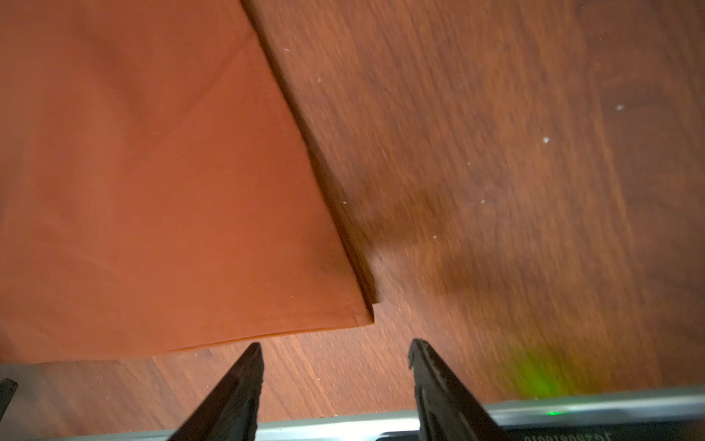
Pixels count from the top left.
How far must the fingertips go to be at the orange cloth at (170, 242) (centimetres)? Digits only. 12.5
